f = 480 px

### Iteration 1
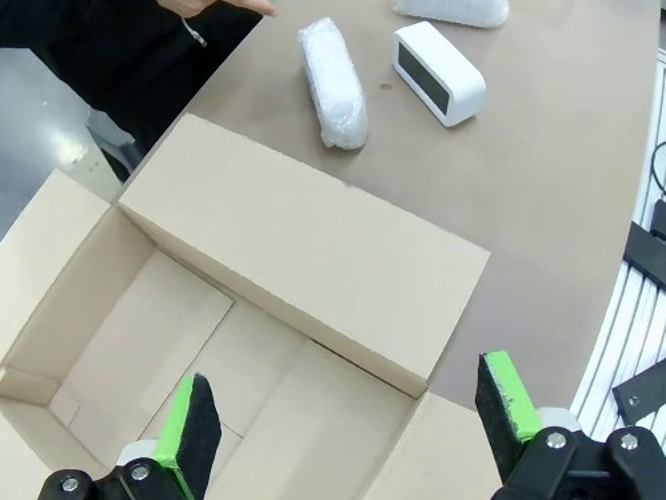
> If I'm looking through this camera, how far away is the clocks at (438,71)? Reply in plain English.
Roughly 0.529m from the viewpoint.
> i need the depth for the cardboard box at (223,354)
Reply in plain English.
Maybe 0.491m.
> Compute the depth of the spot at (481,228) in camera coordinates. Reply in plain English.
0.524m.
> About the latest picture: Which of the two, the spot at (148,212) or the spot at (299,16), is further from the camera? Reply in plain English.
It would be the spot at (299,16).
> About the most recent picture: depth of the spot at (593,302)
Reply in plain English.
Roughly 0.477m.

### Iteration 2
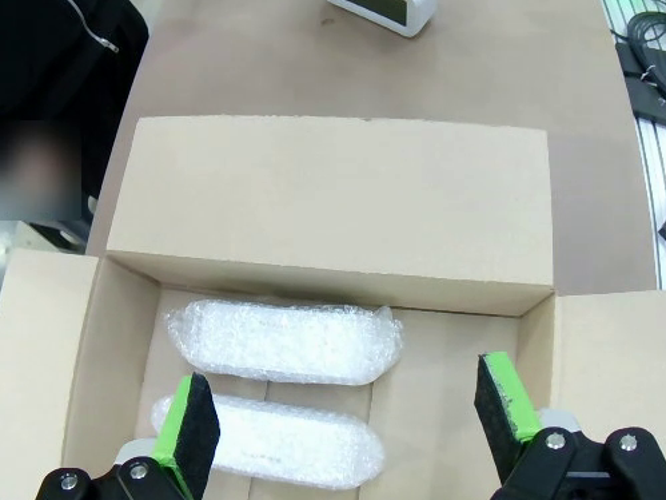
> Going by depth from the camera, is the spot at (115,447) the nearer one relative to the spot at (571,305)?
no
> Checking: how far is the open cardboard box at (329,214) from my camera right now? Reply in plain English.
Roughly 0.345m.
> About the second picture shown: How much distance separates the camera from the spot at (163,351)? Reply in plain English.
Maybe 0.437m.
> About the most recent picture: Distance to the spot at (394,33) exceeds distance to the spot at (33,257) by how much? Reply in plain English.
Just about 0.144m.
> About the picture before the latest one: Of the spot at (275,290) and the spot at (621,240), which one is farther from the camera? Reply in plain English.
The spot at (621,240) is further away.
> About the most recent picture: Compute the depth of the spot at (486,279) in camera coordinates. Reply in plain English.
That's 0.320m.
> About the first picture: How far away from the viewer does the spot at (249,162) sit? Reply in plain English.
0.452m from the camera.
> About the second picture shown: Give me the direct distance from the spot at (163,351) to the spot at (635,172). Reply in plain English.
Approximately 0.513m.
